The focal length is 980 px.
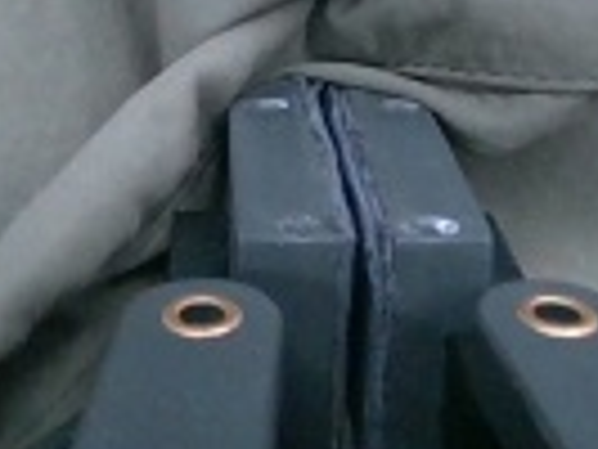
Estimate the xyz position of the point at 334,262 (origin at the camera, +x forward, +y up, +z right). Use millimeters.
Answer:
(79, -3, 3)

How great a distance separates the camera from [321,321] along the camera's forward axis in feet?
0.264

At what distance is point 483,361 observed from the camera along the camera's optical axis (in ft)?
0.233

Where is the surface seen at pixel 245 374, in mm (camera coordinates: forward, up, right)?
(65, -10, -4)

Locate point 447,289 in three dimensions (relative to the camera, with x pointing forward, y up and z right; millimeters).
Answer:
(80, -5, 12)

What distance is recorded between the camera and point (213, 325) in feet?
0.229

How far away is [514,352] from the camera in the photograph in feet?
0.226

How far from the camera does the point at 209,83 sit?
3.77 inches

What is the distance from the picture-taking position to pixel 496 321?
0.072m

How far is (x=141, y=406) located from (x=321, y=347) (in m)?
0.022

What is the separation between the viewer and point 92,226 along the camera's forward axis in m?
0.091

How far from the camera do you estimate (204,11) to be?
10.1 cm

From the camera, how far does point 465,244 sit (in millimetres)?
79
